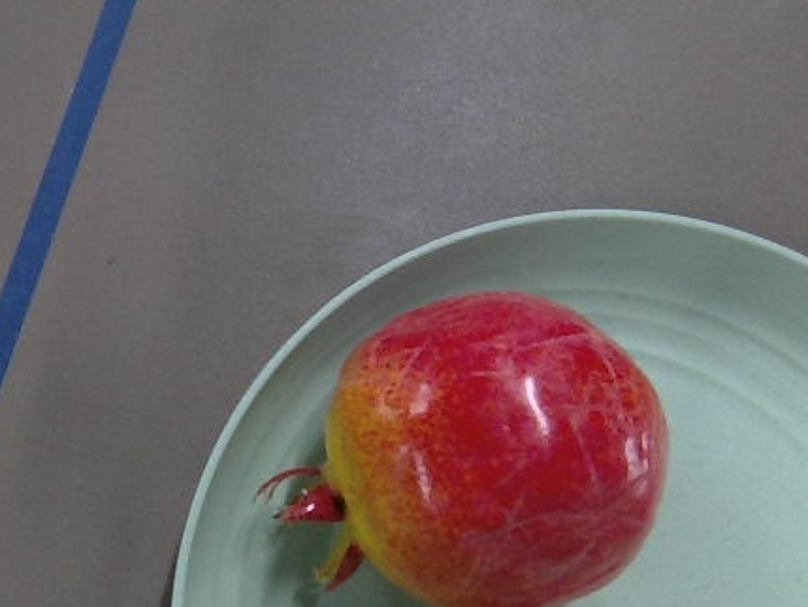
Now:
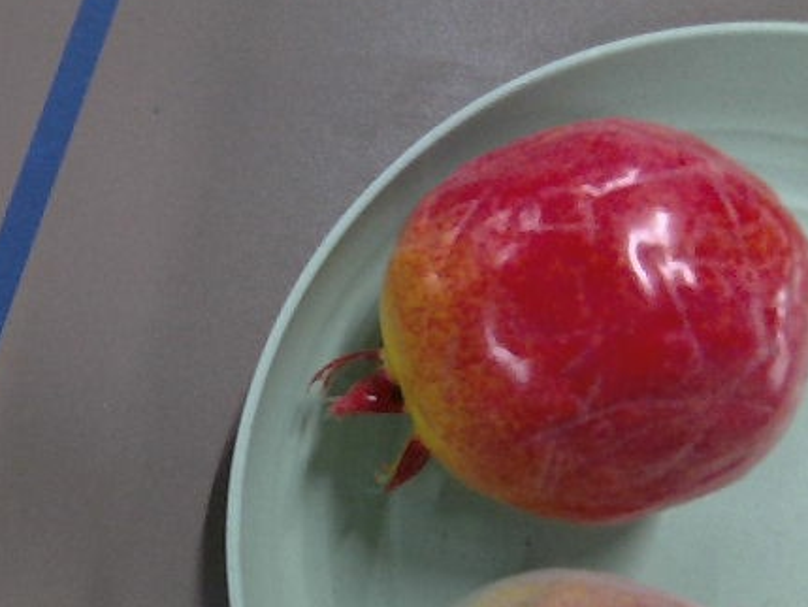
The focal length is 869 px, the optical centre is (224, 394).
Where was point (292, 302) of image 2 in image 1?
[223, 439]
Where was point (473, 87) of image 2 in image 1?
[384, 239]
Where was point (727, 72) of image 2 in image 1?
[589, 237]
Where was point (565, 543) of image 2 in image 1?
out of view
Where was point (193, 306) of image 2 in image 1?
[143, 433]
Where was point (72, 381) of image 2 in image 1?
[38, 501]
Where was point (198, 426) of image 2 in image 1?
[148, 540]
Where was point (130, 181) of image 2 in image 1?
[89, 323]
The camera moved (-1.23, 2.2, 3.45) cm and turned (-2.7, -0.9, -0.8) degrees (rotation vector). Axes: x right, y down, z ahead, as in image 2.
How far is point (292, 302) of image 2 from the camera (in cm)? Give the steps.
Same point in image 1: (223, 439)
Lens distortion: small
Without the rotation = (223, 439) rotated by (2.7, 0.9, 0.8) degrees = (236, 398)
Parallax in y = 398 - 302 = 96 px
Pixels from centre = 398 - 394 = 4 px
Depth = (focal length * move down - pixels from centre * move ahead) / parallax = (869 * 2.2 - 4 * 3.45) / 96 = (1911.8 - 13.8) / 96 = 1898 / 96 = 19.8 cm
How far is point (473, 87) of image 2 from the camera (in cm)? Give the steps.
Same point in image 1: (384, 239)
Lens distortion: small
Without the rotation = (384, 239) rotated by (2.7, 0.9, 0.8) degrees = (402, 198)
Parallax in y = 198 - 87 = 111 px
Pixels from centre = 198 - 394 = -196 px
Depth = (focal length * move down - pixels from centre * move ahead) / parallax = (869 * 2.2 - (-196) * 3.45) / 111 = (1911.8 - (-676.2)) / 111 = 2588 / 111 = 23.3 cm
